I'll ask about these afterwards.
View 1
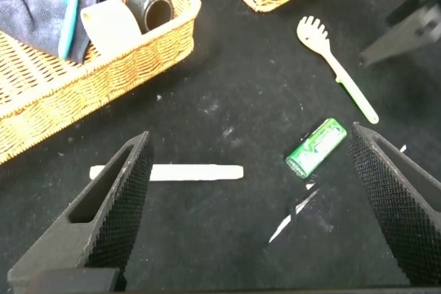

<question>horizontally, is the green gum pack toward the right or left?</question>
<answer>Right.</answer>
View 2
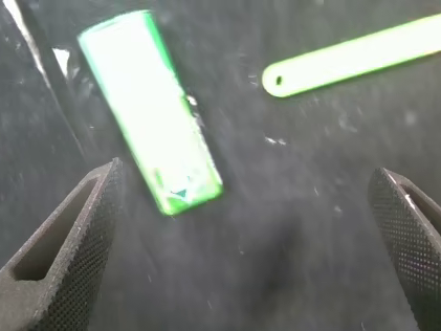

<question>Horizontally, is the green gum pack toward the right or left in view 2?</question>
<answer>Left.</answer>
